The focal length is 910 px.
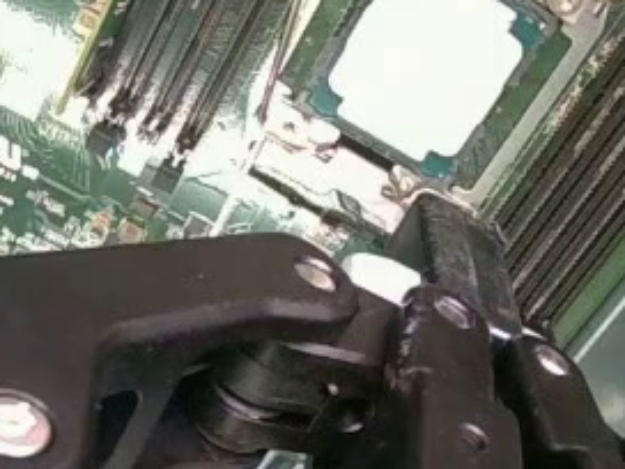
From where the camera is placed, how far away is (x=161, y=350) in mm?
94

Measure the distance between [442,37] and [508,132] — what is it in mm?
36

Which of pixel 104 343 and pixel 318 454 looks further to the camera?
pixel 318 454

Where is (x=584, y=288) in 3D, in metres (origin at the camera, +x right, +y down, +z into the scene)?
(0.088, 0.017, 0.287)

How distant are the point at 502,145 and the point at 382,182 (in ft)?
0.122

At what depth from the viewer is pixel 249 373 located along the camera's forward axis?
0.109 metres

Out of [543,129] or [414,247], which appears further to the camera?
[543,129]

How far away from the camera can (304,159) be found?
0.273m

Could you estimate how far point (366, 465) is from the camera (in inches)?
3.78

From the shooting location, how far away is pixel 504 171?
0.273m

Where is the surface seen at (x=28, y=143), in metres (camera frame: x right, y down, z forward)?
(-0.085, -0.027, 0.282)

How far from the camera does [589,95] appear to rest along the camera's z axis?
0.855 ft

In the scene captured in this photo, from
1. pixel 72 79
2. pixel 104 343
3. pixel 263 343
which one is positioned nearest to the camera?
pixel 104 343

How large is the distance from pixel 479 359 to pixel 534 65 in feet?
0.544

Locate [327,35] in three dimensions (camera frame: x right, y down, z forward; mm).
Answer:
(5, -56, 260)

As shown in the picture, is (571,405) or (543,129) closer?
(571,405)

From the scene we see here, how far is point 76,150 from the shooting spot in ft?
0.926

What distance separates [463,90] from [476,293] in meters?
0.129

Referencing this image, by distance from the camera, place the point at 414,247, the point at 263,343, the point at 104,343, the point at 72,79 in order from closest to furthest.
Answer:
the point at 104,343, the point at 263,343, the point at 414,247, the point at 72,79

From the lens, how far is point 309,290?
11.0 centimetres

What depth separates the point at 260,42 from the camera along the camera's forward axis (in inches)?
10.37

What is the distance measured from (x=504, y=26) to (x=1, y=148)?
15.3cm

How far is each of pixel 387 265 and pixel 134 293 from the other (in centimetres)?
5.7
